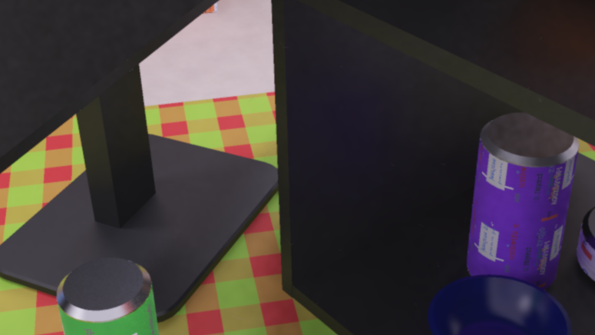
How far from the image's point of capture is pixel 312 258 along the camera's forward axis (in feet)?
2.311

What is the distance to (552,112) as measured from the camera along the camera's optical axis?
0.438 meters

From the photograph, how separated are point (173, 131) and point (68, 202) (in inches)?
5.86

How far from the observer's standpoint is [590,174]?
815mm

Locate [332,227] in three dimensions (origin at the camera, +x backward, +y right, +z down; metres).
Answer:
(-0.704, 0.026, 0.045)

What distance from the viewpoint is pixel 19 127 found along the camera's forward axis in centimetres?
60.7

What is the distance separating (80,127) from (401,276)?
27.1cm

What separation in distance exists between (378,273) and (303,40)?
0.205 meters

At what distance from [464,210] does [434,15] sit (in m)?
0.296

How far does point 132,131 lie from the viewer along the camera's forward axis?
0.753 m

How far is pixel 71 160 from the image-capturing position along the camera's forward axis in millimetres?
874

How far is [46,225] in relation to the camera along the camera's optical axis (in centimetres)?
77.5

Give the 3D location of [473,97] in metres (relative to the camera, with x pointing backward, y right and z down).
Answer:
(-0.748, 0.139, -0.055)

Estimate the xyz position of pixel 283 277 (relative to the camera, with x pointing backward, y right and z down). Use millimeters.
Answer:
(-709, -10, 83)

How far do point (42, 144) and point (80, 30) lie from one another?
0.279 metres

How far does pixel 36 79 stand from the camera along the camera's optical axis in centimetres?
61.2

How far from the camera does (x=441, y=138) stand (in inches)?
29.29

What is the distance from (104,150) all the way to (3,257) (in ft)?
0.391
